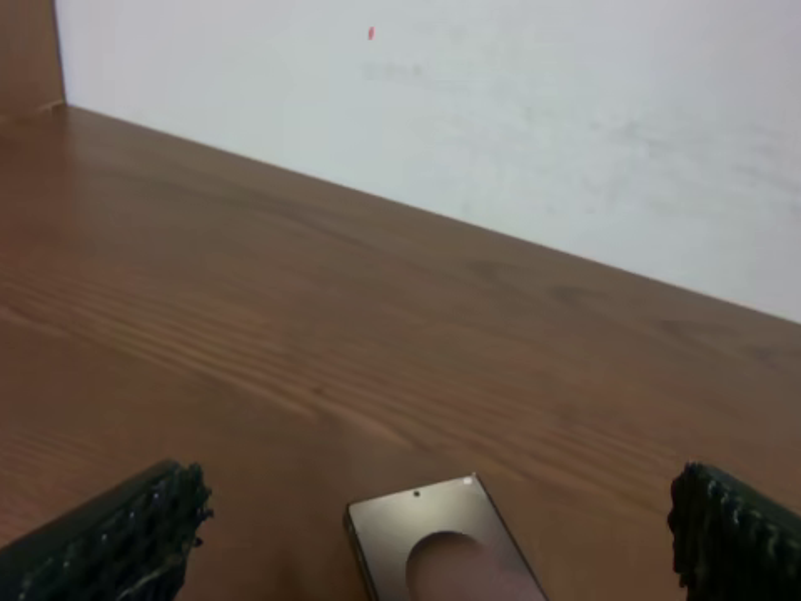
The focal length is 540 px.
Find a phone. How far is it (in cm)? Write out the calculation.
Position in the image: (438, 551)
Edges: (361, 572), (511, 537)
Size in pixels = √((511 - 361)² + (572 - 537)²) = 154 px
True size ≈ 7.7 cm
Depth = focal length × true size / size in pixels = 540 × 7.7 / 154 = 27.0 cm
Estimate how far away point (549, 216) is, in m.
0.609
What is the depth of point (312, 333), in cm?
39.1
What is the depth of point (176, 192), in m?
0.519
